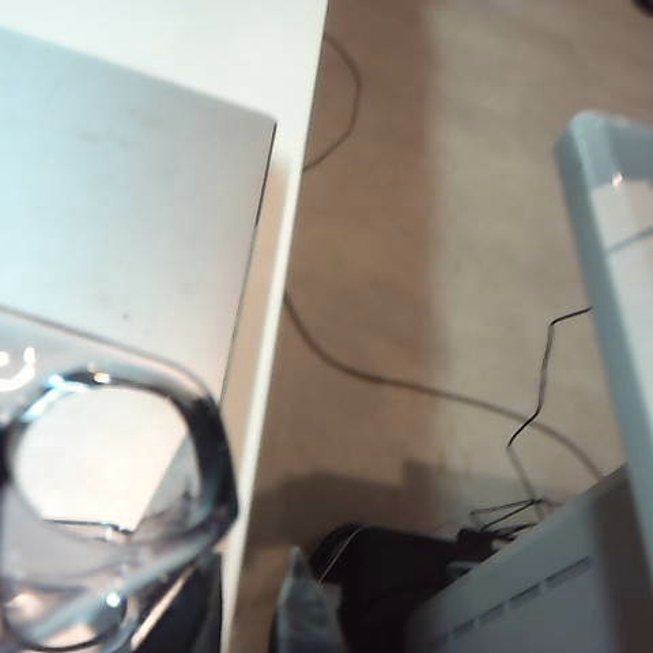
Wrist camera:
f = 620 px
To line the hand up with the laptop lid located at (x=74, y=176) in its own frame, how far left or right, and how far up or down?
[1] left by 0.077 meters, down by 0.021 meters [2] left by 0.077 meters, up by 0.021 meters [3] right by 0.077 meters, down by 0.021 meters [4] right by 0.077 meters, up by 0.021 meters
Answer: [2] left by 0.077 meters, up by 0.021 meters
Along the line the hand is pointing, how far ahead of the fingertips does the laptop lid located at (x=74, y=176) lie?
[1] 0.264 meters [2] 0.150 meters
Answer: [2] 0.150 meters
